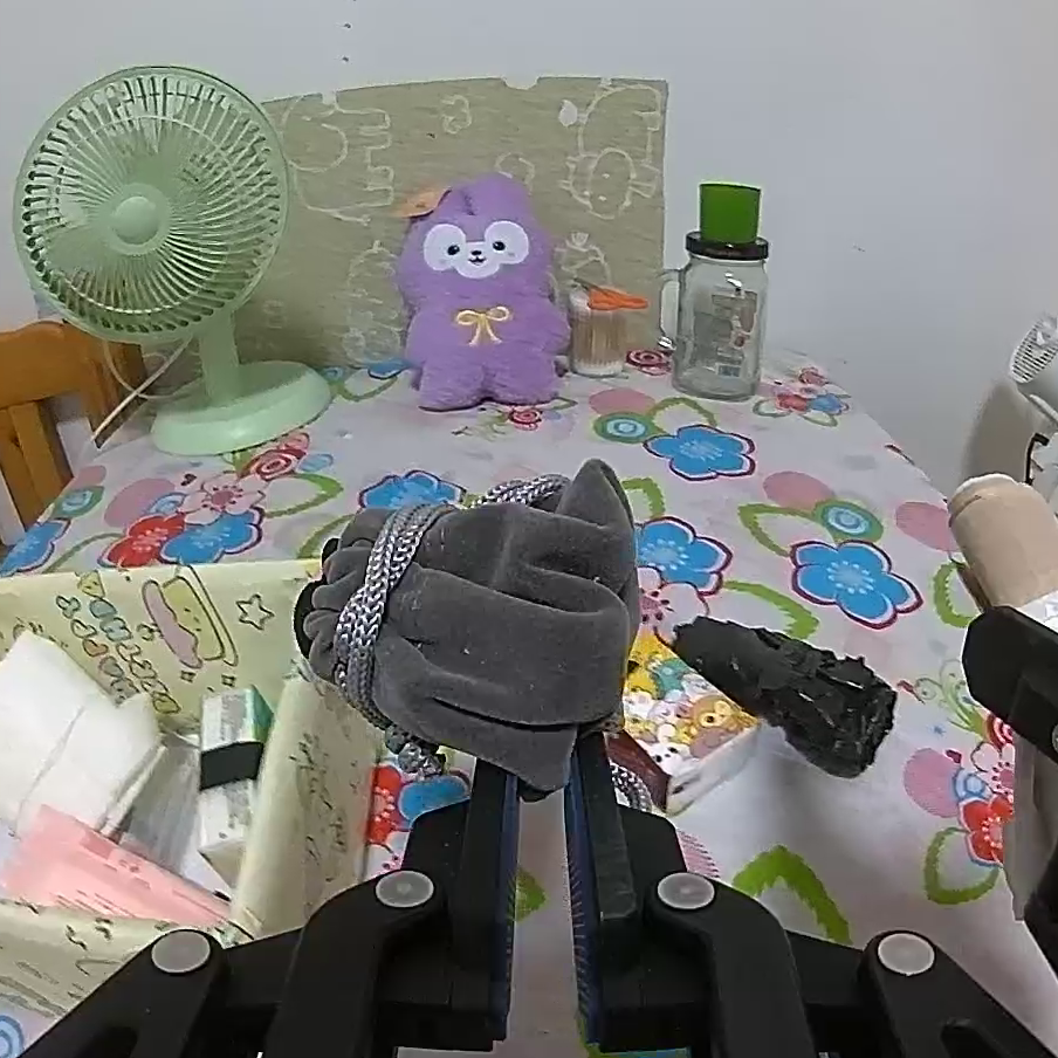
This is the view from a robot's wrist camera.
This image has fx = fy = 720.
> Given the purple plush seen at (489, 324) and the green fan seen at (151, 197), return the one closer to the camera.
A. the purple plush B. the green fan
B
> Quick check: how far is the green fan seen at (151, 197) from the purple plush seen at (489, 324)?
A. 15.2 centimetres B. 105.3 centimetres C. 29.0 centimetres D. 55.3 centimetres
C
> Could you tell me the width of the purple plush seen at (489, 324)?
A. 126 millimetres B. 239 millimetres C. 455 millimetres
A
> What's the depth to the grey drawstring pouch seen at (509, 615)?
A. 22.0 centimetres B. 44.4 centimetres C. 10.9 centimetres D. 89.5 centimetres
C
